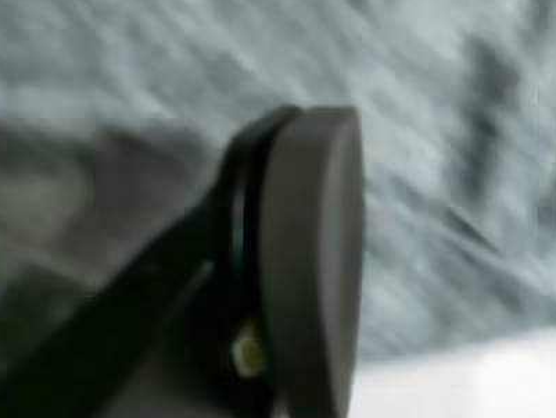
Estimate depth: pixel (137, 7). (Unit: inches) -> The range from the camera to pixel (137, 7) is 6.3 inches.
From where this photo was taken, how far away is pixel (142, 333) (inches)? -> Along the camera's viewing axis, pixel (142, 333) is 3.0 inches out.
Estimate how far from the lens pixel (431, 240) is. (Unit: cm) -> Looking through the camera, pixel (431, 240) is about 17.9 centimeters away.
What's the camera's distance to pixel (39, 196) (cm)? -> Pixel (39, 196) has a depth from the camera of 16.0 centimeters.
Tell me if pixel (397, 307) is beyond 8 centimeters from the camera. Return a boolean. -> true
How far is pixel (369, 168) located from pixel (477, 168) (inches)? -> From pixel (369, 168) to pixel (477, 168) it is 1.1 inches.
